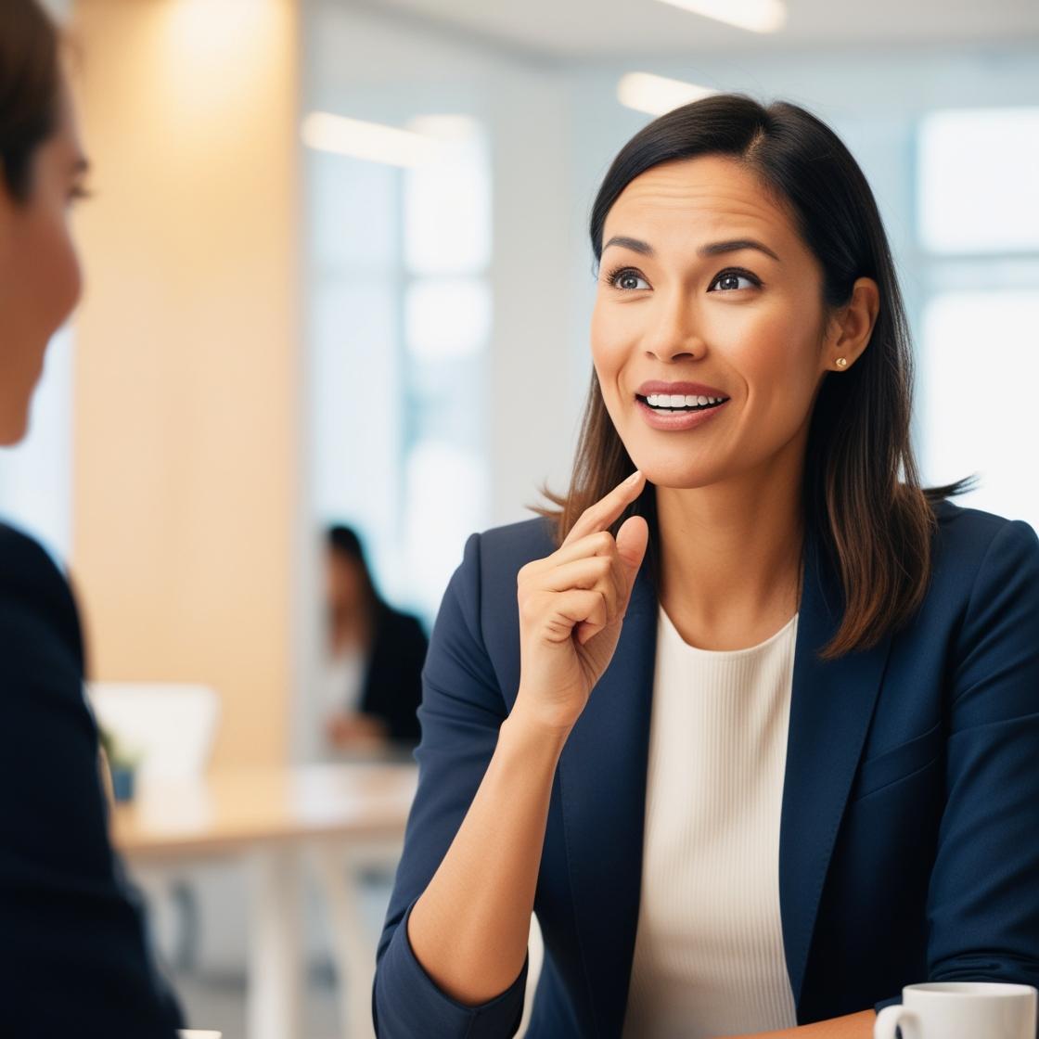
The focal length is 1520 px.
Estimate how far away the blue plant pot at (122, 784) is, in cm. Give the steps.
Edges: (120, 764), (124, 803)
Physical size ≈ 9.2 cm
Size in pixels = √((124 − 120)² + (803 − 764)²) = 39 px
Distance from the camera = focal length × physical size ÷ size in pixels = 1520 × 9.2 ÷ 39 = 358.6 cm
